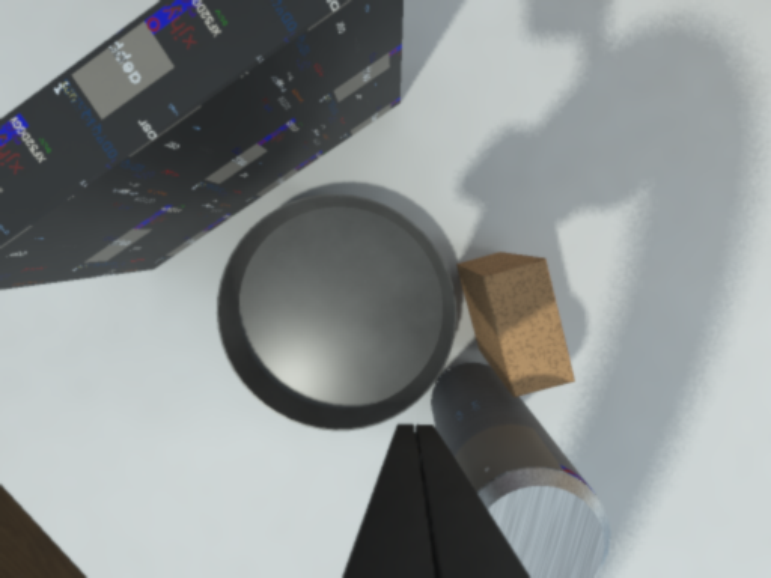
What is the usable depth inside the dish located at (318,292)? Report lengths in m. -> 0.021
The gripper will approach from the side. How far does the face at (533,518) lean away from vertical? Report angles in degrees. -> 90
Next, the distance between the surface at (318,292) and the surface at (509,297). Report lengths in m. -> 0.129
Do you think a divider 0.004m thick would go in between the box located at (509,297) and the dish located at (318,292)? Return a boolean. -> true
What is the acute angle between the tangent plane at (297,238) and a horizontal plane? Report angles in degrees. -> 0
